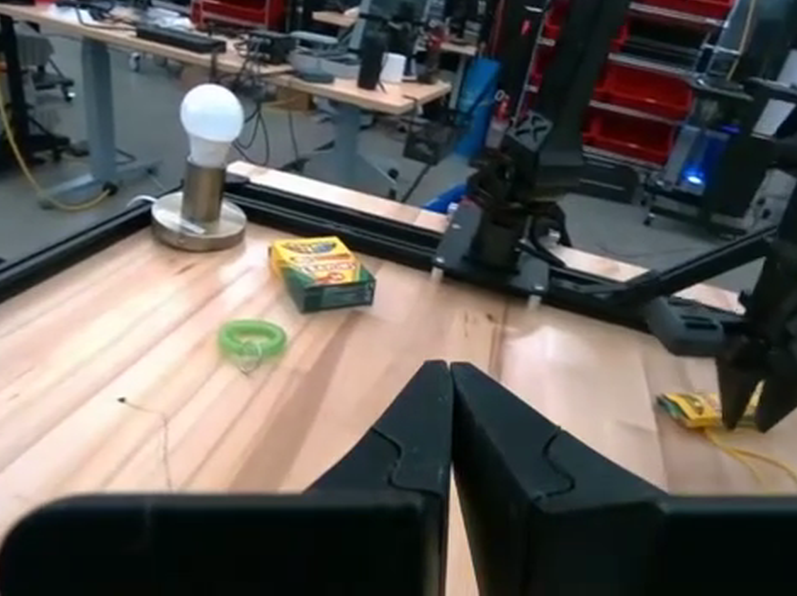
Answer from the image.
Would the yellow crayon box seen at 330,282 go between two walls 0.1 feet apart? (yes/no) No
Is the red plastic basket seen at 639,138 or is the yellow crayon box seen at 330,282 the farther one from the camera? The red plastic basket
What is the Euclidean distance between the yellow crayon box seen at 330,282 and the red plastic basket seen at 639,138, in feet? 14.1 feet
